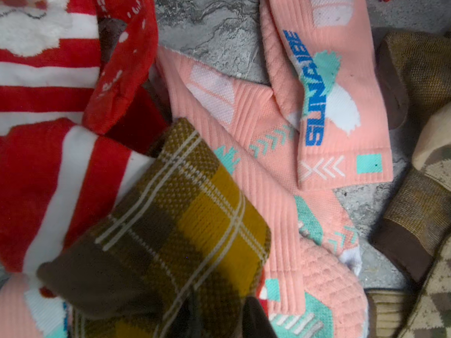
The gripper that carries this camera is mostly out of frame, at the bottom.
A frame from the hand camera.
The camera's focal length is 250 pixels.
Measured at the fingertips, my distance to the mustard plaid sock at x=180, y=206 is 42 millimetres.
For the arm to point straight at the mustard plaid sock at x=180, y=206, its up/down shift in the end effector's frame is 28 millimetres up.
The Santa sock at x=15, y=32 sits 188 millimetres from the gripper's fingertips.
